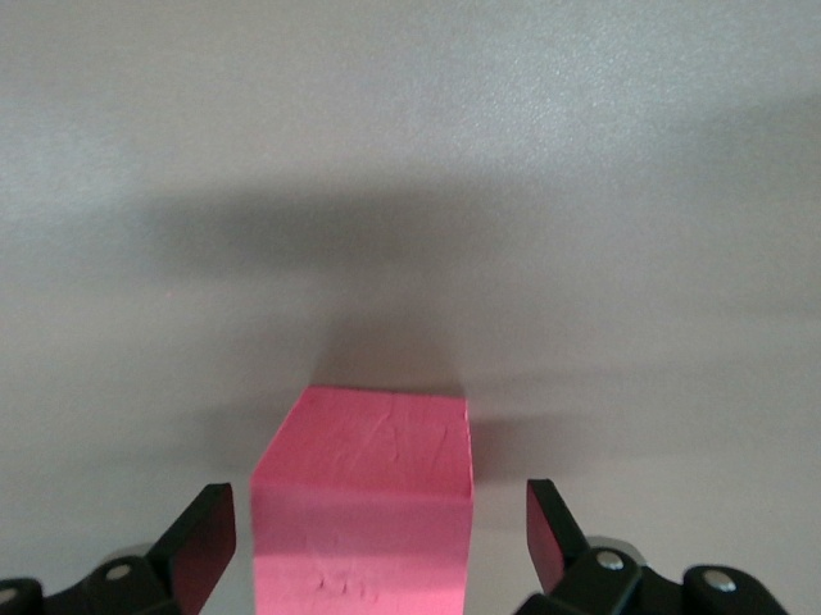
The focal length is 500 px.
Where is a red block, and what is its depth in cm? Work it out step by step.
Location: (363, 477)
Edge pixels: (252, 500), (472, 500)
Span in the image = 472 - 252 = 220 px
Real span ≈ 5.9 cm
Distance = focal length × real span / span in the image = 500 × 5.9 / 220 = 13.4 cm
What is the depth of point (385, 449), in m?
0.15
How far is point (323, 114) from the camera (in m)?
0.16
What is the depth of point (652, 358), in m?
0.18
